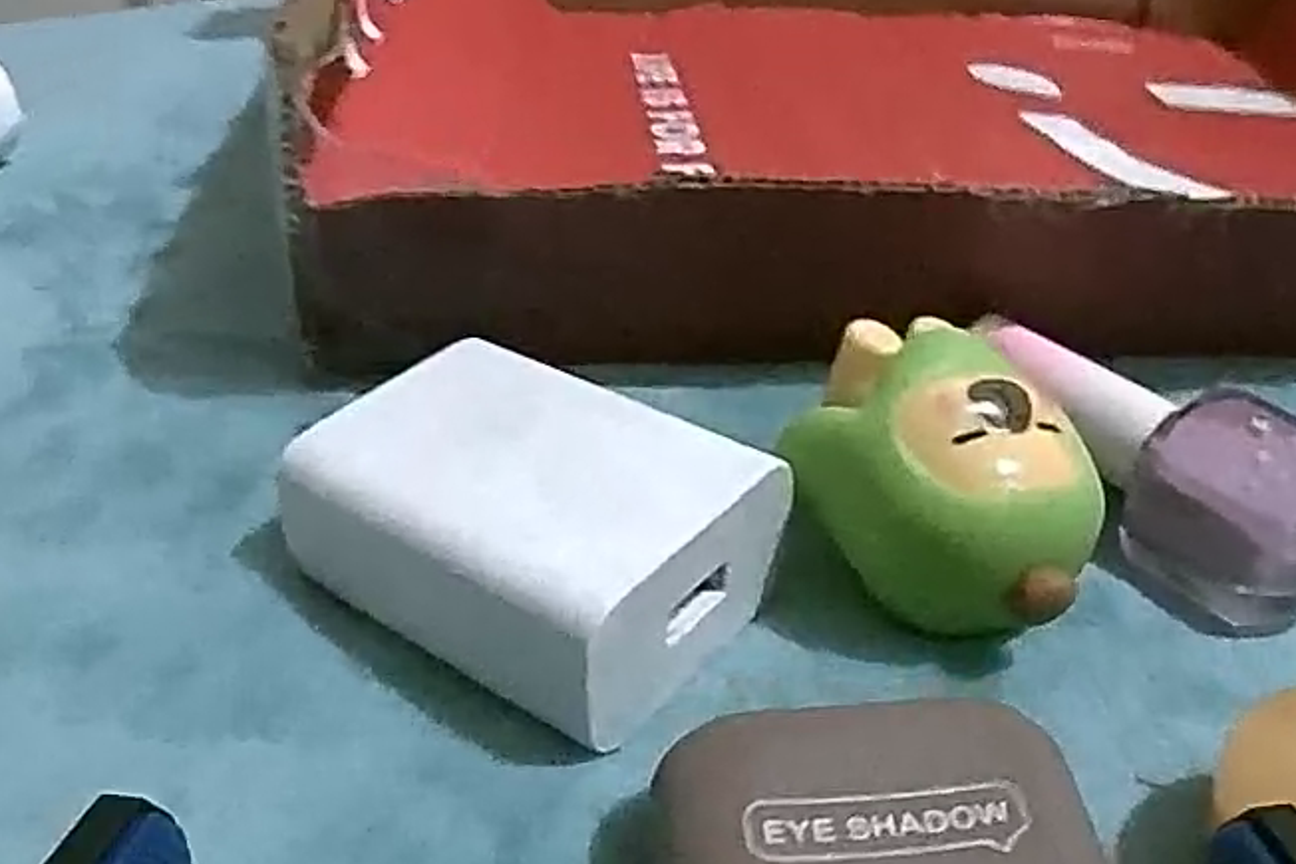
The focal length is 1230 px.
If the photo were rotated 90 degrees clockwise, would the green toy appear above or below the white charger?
below
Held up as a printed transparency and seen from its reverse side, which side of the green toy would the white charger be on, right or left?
right
